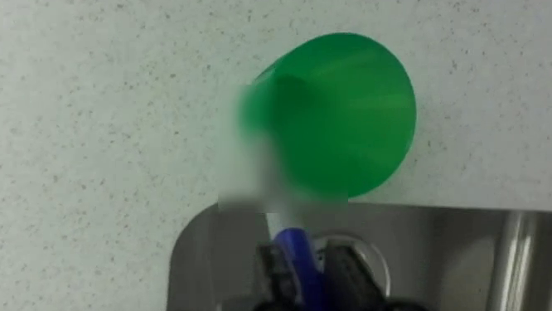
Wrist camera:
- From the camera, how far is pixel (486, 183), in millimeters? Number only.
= 424
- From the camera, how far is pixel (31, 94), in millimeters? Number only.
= 315
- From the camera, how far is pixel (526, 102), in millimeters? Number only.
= 428
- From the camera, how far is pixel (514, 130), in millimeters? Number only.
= 427
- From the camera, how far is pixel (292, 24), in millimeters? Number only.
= 365
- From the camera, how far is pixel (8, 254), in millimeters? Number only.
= 316
